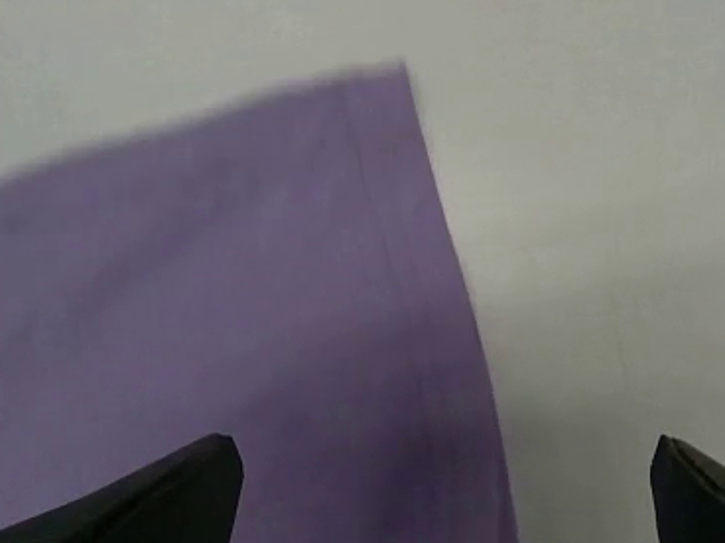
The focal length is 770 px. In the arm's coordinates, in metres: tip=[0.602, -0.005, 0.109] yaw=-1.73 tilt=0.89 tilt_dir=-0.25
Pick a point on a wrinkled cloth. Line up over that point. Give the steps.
Wrinkled cloth: at (243, 272)
Spot straight below the gripper: (424, 423)
Error right in the image: about -0.054 m
Error up in the image: about 0.045 m
Image right, in the arm's axes = (cos(yaw), sin(yaw)) = (cos(-1.73), sin(-1.73)) = (-0.159, -0.987)
Image up, in the arm's axes = (-sin(yaw), cos(yaw)) = (0.987, -0.159)
Move = error right * image right + error up * image up = -0.054 * (-0.159, -0.987) + 0.045 * (0.987, -0.159) = (0.053, 0.046) m
Target = tip + move = (0.602, -0.005) + (0.053, 0.046) = (0.655, 0.041) m
Length of the move = sqrt(0.053^2 + 0.046^2) = 0.070 m
Lined up already (within 0.02 m)? 0.070 >= 0.02, so no
